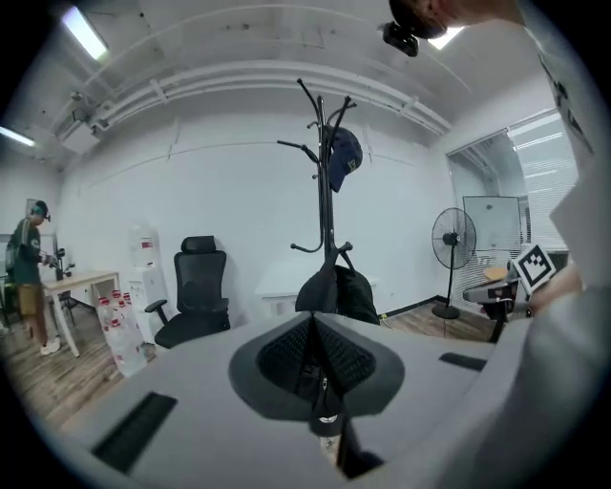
### Does the surface at column 316, row 148 appear closer to the camera than the rack at pixel column 322, row 172 in this picture? Return a boolean.
False

### Range to the surface at column 309, row 243 (cm)?
142cm.

### Camera distance of the surface at column 395, row 324 (cm)?
142cm.

### What is the distance between the camera and the surface at column 354, row 116 (cm)?
151cm.

### I want to know how far the surface at column 247, row 191 is from the rack at pixel column 322, row 172. In cm, please.
106cm.

### Is the surface at column 247, row 191 at less than 200cm from the camera? Return a boolean.
True

### Could you estimate how far the surface at column 255, row 138 is from the camera (cm)?
131cm.

